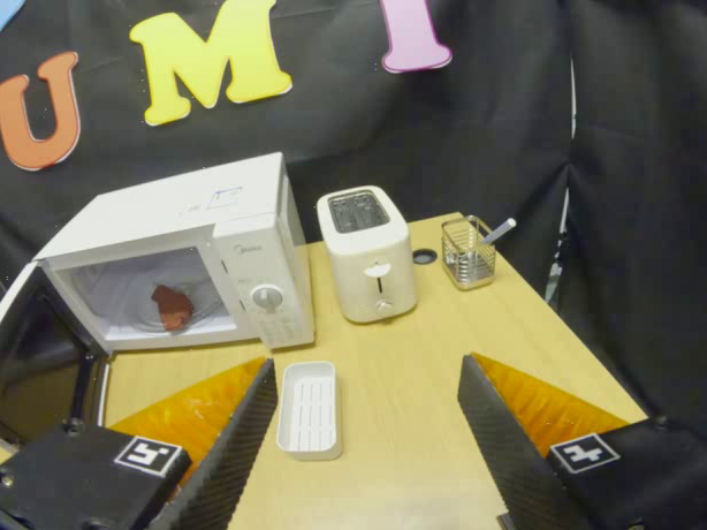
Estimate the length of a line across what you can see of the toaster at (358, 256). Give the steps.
Physical size ≈ 11.8 cm
Edge pixels: (330, 263), (411, 244)
Size in the image = √((411 - 330)² + (263 - 244)²) = 83 px
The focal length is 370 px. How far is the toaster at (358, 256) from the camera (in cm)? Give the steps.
Distance from the camera = focal length × physical size / size in the image = 370 × 11.8 / 83 = 52.6 cm
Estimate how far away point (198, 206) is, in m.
0.489
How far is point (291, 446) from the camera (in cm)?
36.3
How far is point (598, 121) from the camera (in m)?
0.759
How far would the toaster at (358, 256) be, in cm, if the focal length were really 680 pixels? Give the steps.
Distance from the camera = focal length × physical size / size in the image = 680 × 11.8 / 83 = 96.7 cm
